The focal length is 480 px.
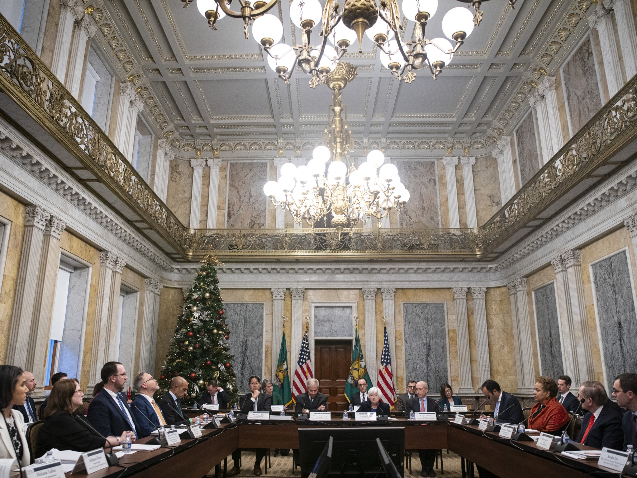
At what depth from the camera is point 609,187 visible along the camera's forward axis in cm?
780

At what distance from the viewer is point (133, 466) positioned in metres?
3.52

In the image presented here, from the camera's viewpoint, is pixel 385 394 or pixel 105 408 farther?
pixel 385 394

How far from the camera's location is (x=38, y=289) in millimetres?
7322

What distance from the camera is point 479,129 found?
13953mm

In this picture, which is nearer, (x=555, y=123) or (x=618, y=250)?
(x=618, y=250)

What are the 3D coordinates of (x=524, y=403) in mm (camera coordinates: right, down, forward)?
(5081, 4064, 11790)

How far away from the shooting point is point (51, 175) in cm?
725

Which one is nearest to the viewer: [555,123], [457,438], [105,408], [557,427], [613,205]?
[105,408]

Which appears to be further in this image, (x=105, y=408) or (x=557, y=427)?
(x=557, y=427)

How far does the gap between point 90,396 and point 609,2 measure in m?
11.7

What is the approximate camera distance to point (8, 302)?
6751mm

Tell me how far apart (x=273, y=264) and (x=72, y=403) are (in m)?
9.41

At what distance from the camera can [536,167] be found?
11385mm

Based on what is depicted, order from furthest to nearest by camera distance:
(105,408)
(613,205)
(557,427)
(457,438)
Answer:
(613,205)
(457,438)
(557,427)
(105,408)

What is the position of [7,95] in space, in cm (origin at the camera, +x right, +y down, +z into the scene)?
(-355, -164, 545)

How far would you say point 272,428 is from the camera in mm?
7002

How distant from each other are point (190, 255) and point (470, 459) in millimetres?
9128

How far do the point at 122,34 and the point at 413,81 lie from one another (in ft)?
22.0

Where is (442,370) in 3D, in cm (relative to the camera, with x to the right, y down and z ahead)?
(332, 350, 1275)

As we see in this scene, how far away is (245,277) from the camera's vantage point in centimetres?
1338

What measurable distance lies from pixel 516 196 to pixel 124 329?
381 inches

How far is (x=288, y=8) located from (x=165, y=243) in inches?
239
